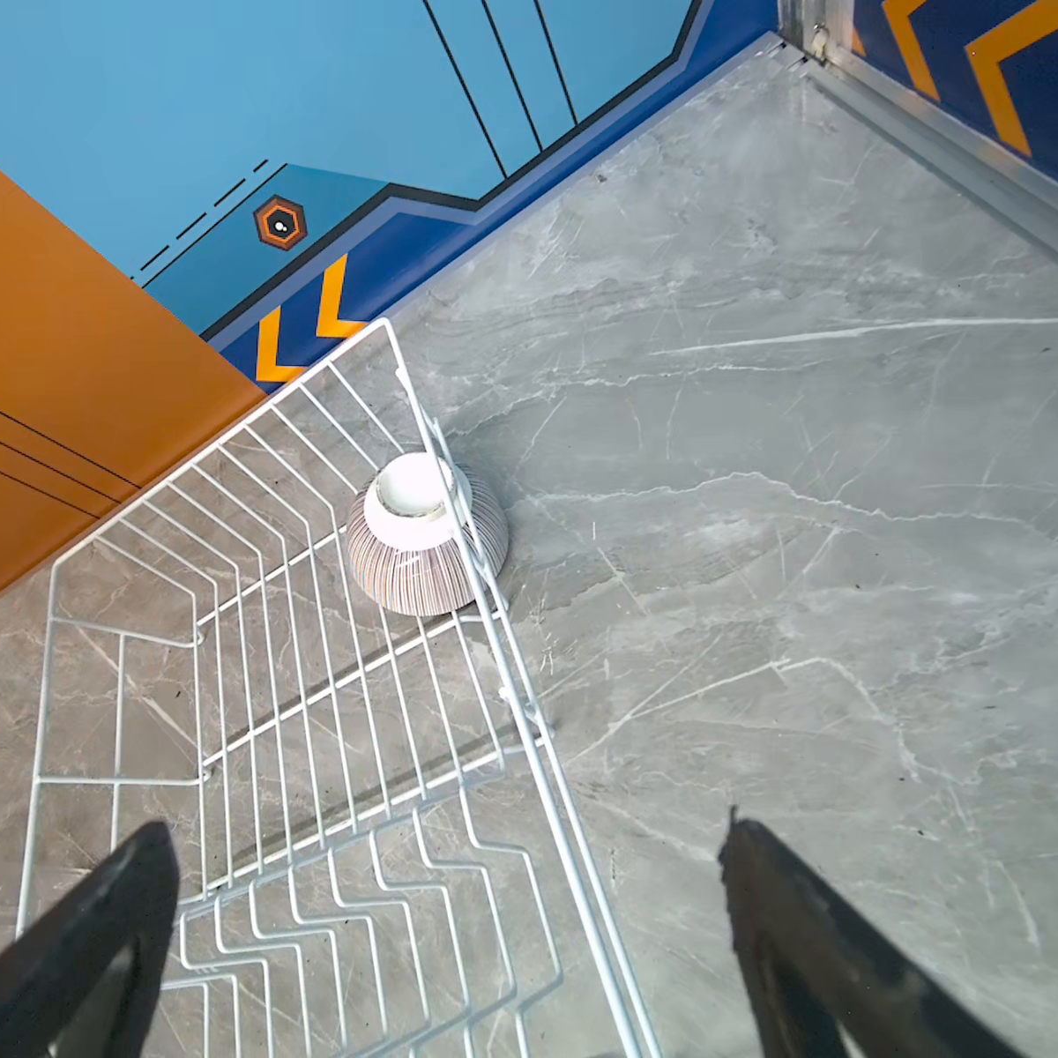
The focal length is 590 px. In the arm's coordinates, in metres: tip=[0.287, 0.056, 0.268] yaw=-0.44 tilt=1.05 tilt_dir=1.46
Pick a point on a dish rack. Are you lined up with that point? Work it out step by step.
Dish rack: at (330, 736)
Going straight down, the gripper lands at: (698, 848)
Error right in the picture ≈ -0.235 m
Error up in the picture ≈ 0.068 m
Picture right, in the arm's axes = (cos(yaw), sin(yaw)) = (cos(-0.44), sin(-0.44)) = (0.905, -0.426)
Picture up, in the arm's axes = (-sin(yaw), cos(yaw)) = (0.426, 0.905)
Move = error right × picture right + error up × picture up = -0.235 × (0.905, -0.426) + 0.068 × (0.426, 0.905) = (-0.184, 0.162) m
New position = tip + move = (0.287, 0.056) + (-0.184, 0.162) = (0.103, 0.218) m
Length of the move = √((-0.184)² + 0.162²) = 0.245 m
Lined up (within 0.02 m)? 0.245 ≥ 0.02, so no
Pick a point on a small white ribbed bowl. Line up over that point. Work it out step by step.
Small white ribbed bowl: at (406, 560)
Going straight down, the gripper lands at: (698, 848)
Error right in the picture ≈ -0.130 m
Error up in the picture ≈ 0.148 m
Picture right, in the arm's axes = (cos(yaw), sin(yaw)) = (cos(-0.44), sin(-0.44)) = (0.905, -0.426)
Picture up, in the arm's axes = (-sin(yaw), cos(yaw)) = (0.426, 0.905)
Move = error right × picture right + error up × picture up = -0.130 × (0.905, -0.426) + 0.148 × (0.426, 0.905) = (-0.055, 0.189) m
New position = tip + move = (0.287, 0.056) + (-0.055, 0.189) = (0.232, 0.245) m
Length of the move = √((-0.055)² + 0.189²) = 0.197 m
Lined up already (within 0.02 m)? 0.197 ≥ 0.02, so no
